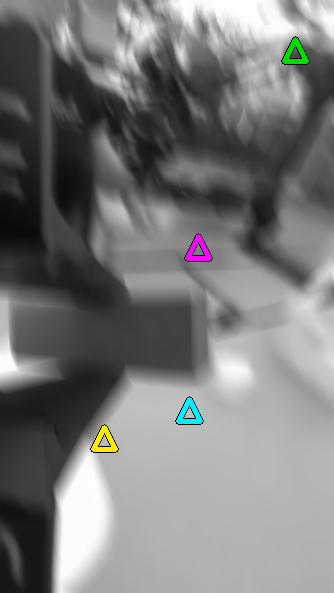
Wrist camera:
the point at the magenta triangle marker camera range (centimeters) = 314.6
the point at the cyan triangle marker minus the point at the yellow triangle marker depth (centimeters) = 4.6
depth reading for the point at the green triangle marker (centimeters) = 53.2
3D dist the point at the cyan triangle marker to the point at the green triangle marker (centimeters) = 63.8
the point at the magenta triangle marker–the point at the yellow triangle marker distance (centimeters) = 299.1
